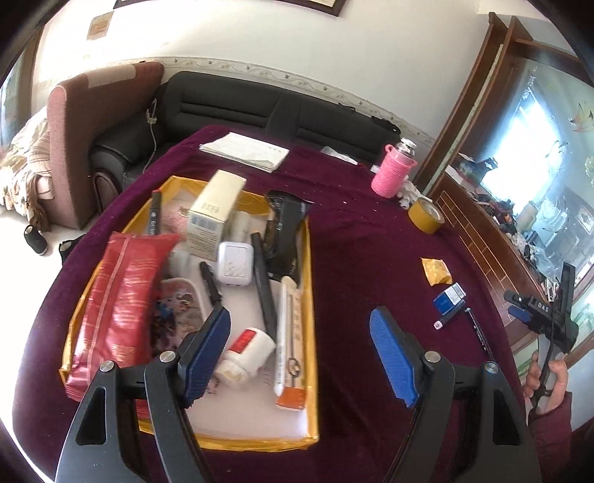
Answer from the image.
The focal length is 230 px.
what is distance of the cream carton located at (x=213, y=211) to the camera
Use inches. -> about 9.0in
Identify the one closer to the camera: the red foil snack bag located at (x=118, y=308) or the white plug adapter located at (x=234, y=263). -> the red foil snack bag
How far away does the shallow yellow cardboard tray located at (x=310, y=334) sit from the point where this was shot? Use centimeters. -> about 20.5cm
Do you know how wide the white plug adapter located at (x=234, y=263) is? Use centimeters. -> about 4.0cm
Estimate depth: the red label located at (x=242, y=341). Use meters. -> about 0.186m
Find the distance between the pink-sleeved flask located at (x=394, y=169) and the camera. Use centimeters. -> about 55.3cm
